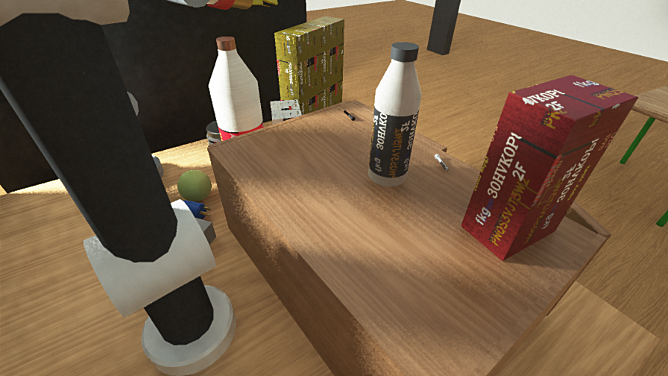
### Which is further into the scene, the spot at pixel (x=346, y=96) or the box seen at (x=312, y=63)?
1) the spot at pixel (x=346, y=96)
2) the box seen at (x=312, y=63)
1

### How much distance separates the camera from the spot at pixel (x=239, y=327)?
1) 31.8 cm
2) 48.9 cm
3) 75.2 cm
2

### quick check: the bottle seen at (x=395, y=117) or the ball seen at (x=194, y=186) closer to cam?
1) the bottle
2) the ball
1

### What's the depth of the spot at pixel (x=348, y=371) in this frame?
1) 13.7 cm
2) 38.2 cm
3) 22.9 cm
2

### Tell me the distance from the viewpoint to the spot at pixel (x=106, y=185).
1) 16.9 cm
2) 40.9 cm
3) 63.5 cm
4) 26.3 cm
4

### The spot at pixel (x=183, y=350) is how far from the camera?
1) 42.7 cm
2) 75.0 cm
1

